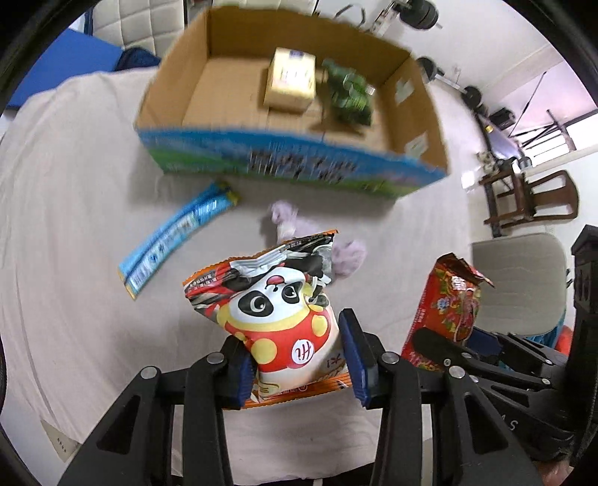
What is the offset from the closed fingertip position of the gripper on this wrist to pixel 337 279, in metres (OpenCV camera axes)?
(0.058, 0.004, 0.220)

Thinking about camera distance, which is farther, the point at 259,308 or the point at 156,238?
the point at 156,238

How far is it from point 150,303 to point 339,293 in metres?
0.288

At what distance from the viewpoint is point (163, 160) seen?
0.835 ft

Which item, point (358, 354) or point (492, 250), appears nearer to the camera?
point (358, 354)

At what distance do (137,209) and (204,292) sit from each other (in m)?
0.290

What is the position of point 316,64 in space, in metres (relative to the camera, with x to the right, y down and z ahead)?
(0.035, -0.408, 0.367)

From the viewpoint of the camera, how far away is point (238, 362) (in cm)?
7.6

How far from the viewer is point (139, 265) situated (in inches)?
10.67

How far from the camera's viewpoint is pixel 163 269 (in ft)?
0.946

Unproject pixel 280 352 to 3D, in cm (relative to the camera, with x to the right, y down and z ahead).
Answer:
(-0.8, 3.9, 8.5)

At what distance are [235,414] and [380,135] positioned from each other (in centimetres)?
56.0

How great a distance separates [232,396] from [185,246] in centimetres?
28.5

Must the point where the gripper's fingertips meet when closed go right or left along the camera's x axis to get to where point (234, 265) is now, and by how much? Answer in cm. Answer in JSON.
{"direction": "left", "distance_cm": 3.0}

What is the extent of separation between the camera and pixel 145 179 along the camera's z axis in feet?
0.950

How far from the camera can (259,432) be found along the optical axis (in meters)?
0.293

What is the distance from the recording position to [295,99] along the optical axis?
0.330m

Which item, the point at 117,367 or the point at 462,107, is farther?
the point at 462,107

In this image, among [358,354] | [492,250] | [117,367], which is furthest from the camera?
[492,250]

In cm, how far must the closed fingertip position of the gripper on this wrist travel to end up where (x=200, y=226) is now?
24.1

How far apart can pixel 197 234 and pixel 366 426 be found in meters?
0.455

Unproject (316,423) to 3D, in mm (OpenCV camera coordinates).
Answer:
(29, 290, 318)

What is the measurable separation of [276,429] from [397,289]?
323mm

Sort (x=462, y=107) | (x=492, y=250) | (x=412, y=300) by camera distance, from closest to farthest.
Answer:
(x=412, y=300) → (x=492, y=250) → (x=462, y=107)

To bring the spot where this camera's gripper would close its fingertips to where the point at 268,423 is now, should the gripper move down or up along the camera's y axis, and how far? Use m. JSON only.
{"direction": "down", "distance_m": 0.242}

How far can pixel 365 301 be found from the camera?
0.359 metres

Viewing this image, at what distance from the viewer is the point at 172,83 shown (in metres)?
0.225
